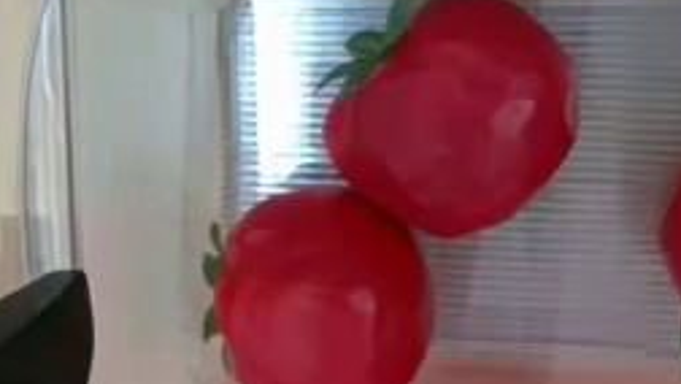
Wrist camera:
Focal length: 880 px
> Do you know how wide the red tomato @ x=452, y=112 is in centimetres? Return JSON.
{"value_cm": 6.5}
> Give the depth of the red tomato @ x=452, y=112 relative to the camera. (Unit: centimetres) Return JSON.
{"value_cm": 22.3}
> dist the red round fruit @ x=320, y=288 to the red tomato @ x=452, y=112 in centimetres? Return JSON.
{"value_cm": 5.8}
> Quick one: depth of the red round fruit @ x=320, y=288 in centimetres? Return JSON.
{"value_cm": 23.5}
